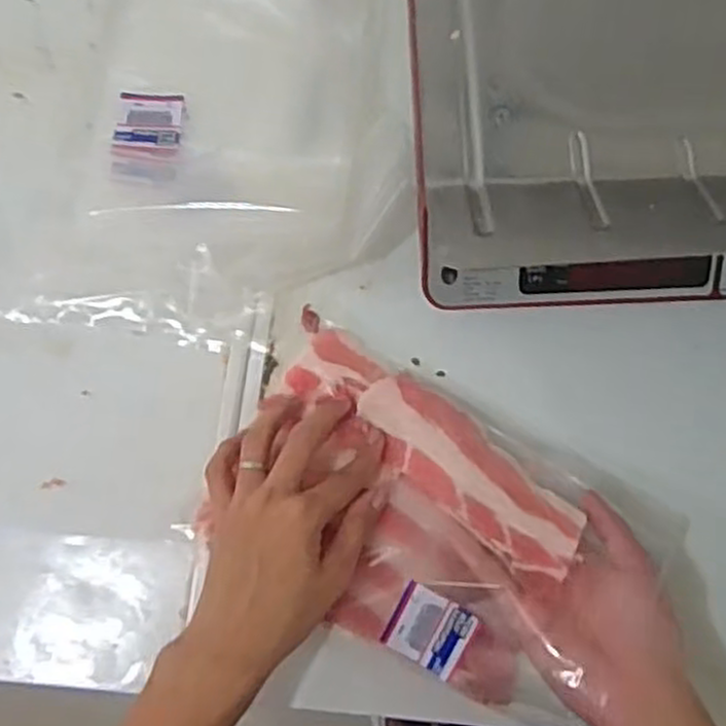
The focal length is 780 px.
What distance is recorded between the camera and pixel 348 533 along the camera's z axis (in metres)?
0.521

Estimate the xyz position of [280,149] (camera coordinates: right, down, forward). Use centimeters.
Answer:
(-6.4, -17.1, 60.7)

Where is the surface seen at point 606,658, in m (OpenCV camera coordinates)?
(0.145, 0.172, 0.473)

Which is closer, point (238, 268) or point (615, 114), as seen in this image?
point (615, 114)

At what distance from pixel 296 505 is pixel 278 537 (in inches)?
0.84

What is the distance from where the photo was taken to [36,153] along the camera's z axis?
62.1 cm

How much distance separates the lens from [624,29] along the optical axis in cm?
52.6

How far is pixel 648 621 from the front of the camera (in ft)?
1.548

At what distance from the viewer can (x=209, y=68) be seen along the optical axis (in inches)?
24.72

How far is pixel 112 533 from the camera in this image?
576 mm

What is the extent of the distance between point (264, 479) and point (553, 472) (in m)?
0.196

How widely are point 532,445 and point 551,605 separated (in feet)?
0.354

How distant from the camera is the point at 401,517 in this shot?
1.762 feet

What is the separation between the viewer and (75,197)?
0.605 m

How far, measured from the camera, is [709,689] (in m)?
0.538

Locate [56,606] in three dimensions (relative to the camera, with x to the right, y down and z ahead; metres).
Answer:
(-0.212, 0.166, 0.579)

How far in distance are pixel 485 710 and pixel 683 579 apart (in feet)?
0.530

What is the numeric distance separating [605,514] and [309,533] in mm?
192

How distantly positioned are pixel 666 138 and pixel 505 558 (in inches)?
11.81
